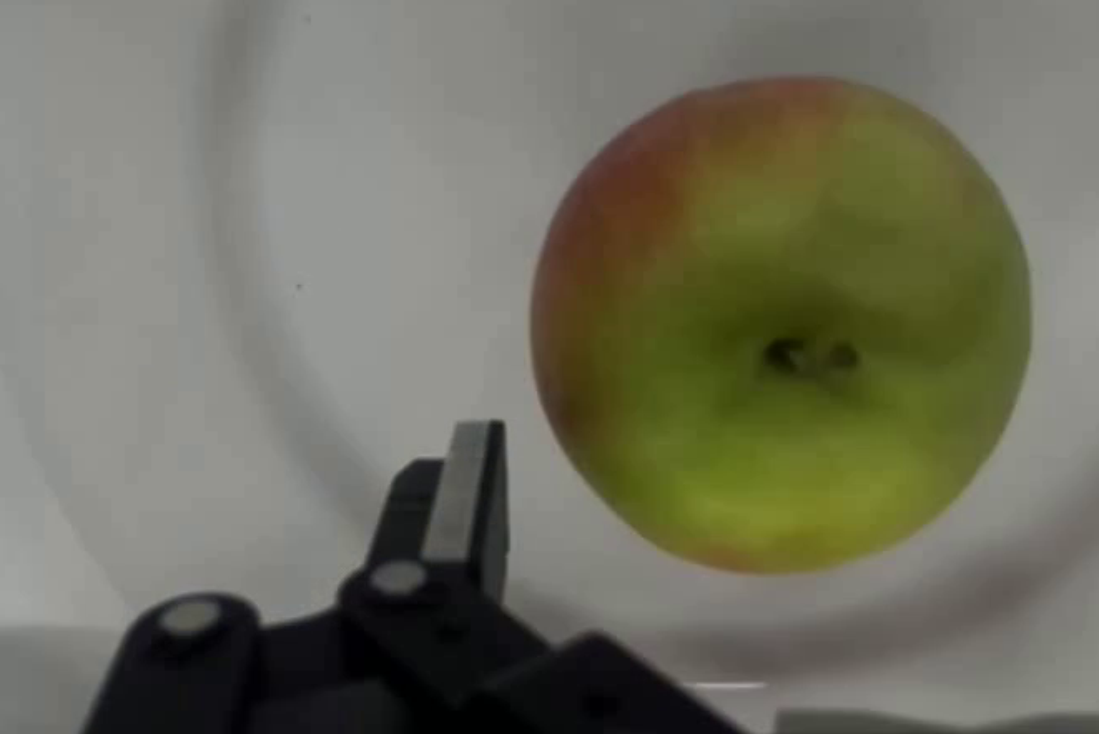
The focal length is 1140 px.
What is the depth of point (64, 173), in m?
0.200
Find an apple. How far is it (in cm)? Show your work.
Position in the image: (783, 285)
Endpoints: (531, 326), (1030, 326)
Size in pixels = 1030 − 531 = 499 px
True size ≈ 6.4 cm
Distance = focal length × true size ÷ size in pixels = 1140 × 6.4 ÷ 499 = 14.6 cm
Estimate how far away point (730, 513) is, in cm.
14.4
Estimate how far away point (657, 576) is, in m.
0.218
